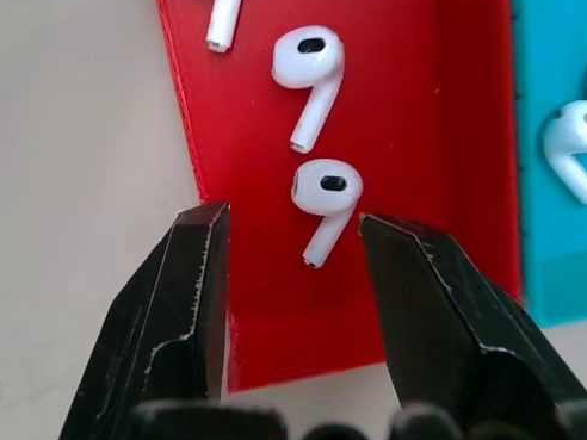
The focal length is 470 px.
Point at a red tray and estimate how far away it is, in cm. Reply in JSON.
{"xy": [420, 118], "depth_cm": 12.9}
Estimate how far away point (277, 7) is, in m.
0.119
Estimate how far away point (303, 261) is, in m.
0.134
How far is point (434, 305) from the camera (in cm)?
7.1
